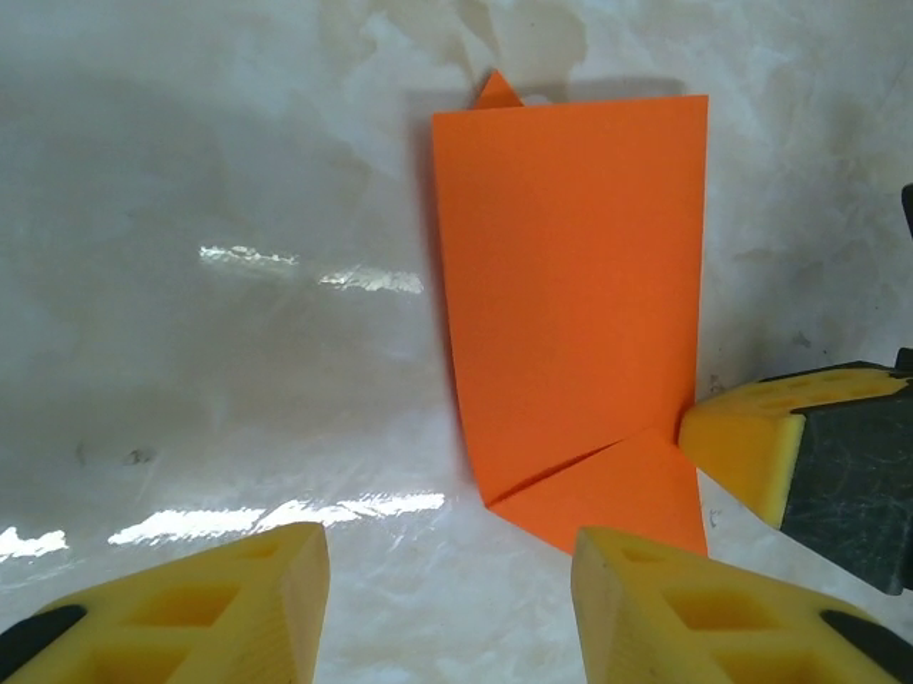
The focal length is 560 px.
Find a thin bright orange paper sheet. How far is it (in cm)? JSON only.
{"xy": [572, 203], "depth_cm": 14.5}
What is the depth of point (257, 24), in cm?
10.5
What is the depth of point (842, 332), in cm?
23.5
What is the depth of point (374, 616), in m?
0.14
